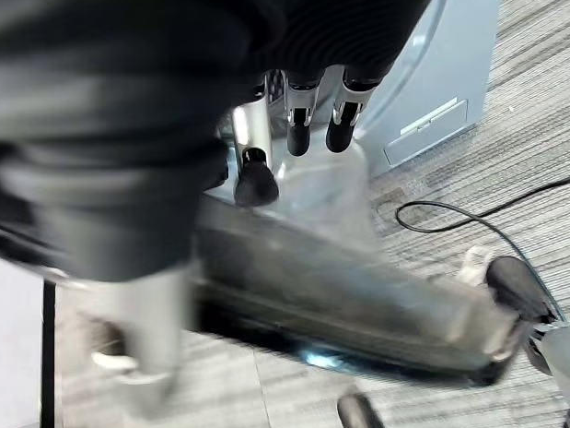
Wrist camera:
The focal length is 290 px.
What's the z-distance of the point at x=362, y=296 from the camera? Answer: approximately 0.143 meters
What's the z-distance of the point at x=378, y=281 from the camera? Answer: approximately 0.155 meters
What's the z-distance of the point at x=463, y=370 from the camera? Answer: approximately 0.168 meters
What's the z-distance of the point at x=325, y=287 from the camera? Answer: approximately 0.136 meters
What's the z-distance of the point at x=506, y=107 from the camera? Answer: approximately 0.637 meters
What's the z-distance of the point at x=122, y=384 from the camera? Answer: approximately 0.099 meters
